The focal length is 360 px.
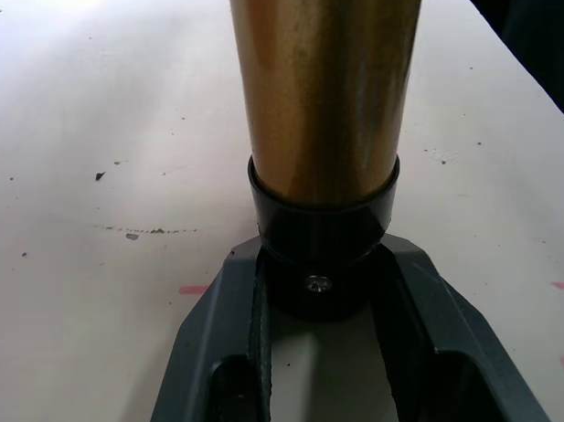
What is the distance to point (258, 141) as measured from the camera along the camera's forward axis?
6.2 cm

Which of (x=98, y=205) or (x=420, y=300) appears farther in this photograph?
(x=98, y=205)

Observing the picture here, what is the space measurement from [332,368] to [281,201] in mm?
44

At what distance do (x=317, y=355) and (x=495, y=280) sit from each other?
0.171ft

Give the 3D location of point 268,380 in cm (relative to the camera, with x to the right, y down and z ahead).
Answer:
(-0.3, 3.4, 7.2)

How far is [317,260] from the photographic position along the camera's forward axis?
0.237 ft

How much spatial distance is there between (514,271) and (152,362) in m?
0.097

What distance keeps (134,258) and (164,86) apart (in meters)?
0.097

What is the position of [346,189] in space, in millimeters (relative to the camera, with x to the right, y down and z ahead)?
(11, -4, 62)

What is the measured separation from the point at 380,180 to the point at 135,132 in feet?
0.382

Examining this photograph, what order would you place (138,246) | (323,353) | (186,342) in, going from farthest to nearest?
(138,246), (323,353), (186,342)

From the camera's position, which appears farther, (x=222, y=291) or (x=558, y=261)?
(x=558, y=261)

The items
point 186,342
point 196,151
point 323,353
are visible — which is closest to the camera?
point 186,342

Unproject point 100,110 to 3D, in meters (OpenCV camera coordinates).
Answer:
(-0.082, -0.045, 0.159)

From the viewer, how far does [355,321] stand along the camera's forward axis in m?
0.090

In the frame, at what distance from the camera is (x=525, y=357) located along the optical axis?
83mm

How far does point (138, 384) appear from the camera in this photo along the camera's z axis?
0.083 m

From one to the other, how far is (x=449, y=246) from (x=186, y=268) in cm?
7.5

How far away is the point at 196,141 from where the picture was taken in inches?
5.58

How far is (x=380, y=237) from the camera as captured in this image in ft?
0.247

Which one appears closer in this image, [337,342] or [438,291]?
[438,291]

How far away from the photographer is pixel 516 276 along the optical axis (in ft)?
0.314

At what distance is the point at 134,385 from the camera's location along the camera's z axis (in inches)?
3.25
